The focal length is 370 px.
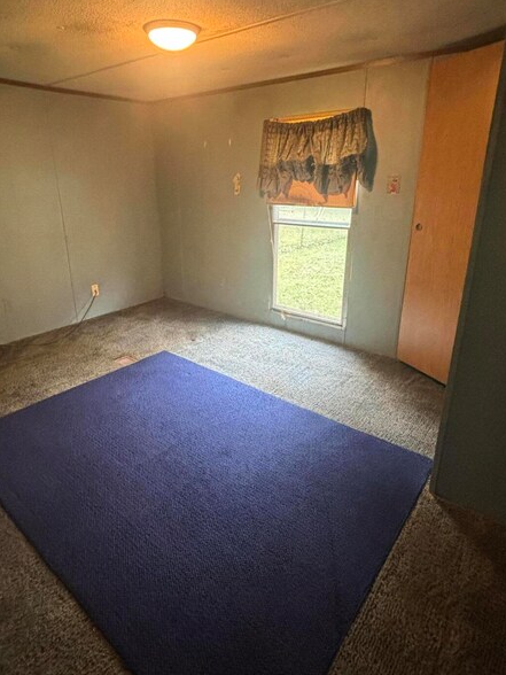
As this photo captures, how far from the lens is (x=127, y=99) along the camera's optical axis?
3715mm

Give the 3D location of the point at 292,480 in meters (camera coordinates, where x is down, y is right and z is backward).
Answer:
(0.73, 0.20, -2.07)

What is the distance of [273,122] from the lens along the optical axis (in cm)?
319

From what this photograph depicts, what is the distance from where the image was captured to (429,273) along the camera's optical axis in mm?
2811

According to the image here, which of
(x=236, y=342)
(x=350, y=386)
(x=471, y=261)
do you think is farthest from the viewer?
(x=236, y=342)

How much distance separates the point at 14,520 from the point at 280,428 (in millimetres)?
1470

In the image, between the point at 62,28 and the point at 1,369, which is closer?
the point at 62,28

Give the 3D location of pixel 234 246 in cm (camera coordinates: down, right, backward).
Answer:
(-100, -20, -392)

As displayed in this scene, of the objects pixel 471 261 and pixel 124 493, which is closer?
pixel 471 261

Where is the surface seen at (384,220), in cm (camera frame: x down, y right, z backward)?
(-96, 106, -299)

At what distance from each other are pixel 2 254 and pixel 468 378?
369cm

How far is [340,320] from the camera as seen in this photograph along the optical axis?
3.51 m

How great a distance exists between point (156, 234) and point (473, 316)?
3.81m

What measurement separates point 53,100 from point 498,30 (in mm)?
3514

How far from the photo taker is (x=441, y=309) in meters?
2.78

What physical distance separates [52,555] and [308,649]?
3.54ft

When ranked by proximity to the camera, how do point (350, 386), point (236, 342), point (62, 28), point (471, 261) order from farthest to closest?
point (236, 342) > point (350, 386) > point (62, 28) > point (471, 261)

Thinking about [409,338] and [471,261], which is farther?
[409,338]

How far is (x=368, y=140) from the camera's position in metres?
2.83

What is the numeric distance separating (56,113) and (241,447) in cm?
342

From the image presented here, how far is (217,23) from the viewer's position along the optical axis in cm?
186

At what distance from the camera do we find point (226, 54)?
238 cm

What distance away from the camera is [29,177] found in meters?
3.24
